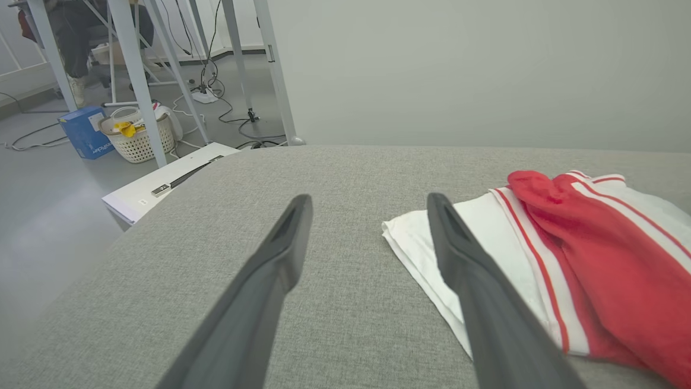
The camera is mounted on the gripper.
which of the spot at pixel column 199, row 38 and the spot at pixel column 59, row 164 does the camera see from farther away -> That would be the spot at pixel column 199, row 38.
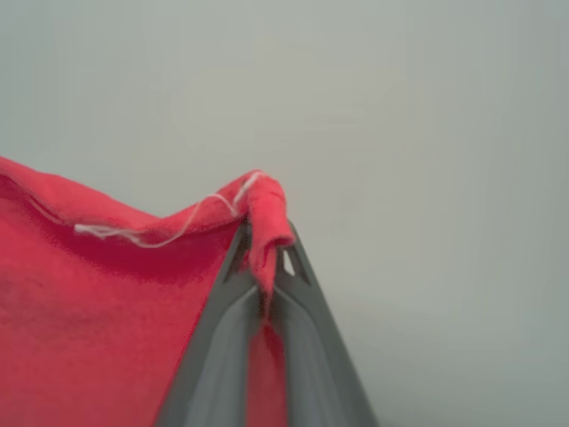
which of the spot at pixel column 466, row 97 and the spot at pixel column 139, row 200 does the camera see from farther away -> That would be the spot at pixel column 139, row 200.
